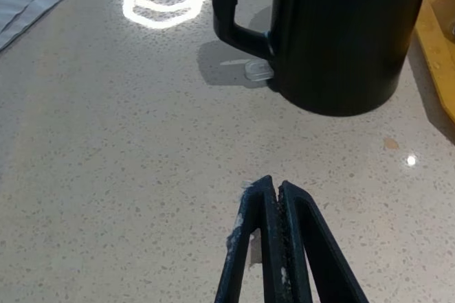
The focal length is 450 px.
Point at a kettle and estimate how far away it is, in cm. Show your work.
Pixel: (333, 47)
Edges: (219, 38), (410, 38)
Apparent size = 410 - 219 = 191 px
True size ≈ 16.6 cm
Depth = focal length * true size / apparent size = 450 * 16.6 / 191 = 39.1 cm
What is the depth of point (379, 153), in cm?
40.6
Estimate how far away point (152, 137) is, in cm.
41.6
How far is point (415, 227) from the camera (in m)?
0.366
